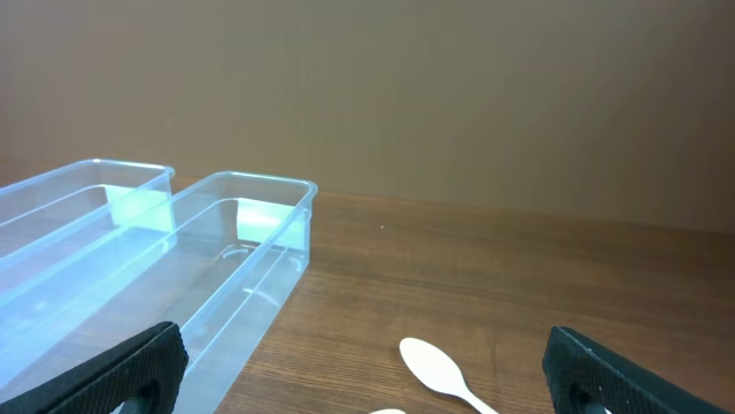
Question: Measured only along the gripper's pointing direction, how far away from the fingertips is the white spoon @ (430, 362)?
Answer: 162 mm.

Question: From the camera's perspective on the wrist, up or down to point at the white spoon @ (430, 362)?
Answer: Down.

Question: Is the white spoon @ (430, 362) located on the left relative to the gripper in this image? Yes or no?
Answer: No.

